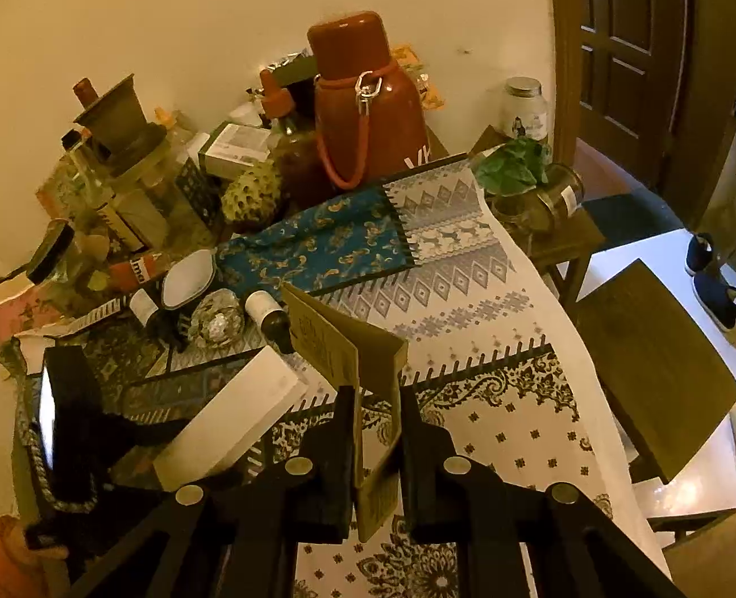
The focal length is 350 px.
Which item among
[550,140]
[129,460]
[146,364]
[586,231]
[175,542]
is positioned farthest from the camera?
[550,140]

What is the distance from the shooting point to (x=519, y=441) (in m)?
0.201

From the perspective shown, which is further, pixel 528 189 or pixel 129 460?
pixel 528 189

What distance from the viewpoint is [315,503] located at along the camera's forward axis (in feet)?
0.213

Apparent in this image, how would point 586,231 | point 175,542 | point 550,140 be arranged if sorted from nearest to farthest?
point 175,542 < point 586,231 < point 550,140

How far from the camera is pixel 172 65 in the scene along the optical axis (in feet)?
1.423

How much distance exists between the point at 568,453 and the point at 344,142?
30.7 centimetres

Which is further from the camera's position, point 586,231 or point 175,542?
point 586,231

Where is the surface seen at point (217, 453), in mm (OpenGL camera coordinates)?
(-109, -111, -219)

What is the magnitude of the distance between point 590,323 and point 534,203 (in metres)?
0.226

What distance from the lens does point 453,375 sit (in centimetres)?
24.2

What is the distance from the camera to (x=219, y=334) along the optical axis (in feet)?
0.958

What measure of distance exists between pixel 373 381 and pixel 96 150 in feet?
1.589

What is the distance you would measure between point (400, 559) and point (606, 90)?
1.774m

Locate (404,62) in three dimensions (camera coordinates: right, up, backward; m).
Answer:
(0.061, 0.404, -0.496)

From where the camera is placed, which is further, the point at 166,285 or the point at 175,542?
the point at 166,285

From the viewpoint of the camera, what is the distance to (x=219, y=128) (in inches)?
17.18

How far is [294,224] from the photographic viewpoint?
1.117 feet

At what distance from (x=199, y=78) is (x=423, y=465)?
2.160 feet

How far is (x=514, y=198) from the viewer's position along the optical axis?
55.5 cm

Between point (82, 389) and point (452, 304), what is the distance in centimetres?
26.5

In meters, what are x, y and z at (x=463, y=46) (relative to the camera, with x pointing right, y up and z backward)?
(0.172, 0.462, -0.499)

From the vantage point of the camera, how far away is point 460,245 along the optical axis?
1.019 ft
